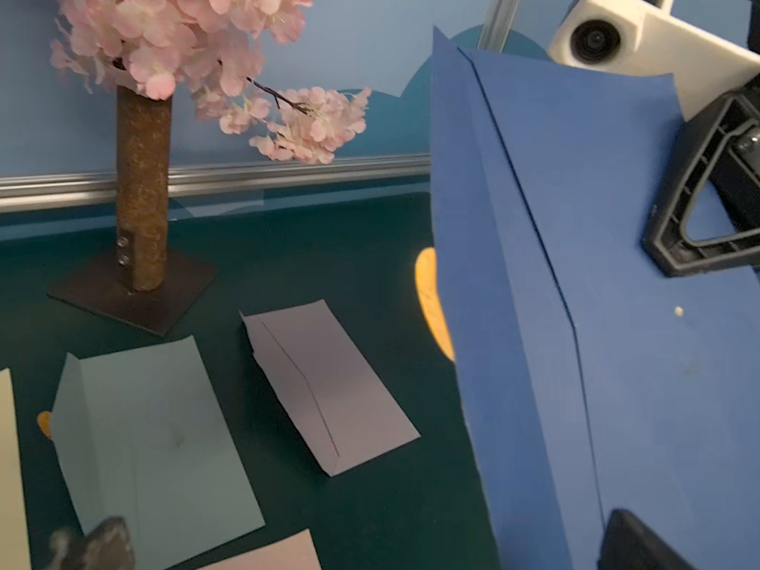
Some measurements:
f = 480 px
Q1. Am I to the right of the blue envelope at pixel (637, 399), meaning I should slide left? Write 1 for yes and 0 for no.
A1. 0

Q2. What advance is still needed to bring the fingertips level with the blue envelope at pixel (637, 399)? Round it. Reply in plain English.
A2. It's 4 centimetres.

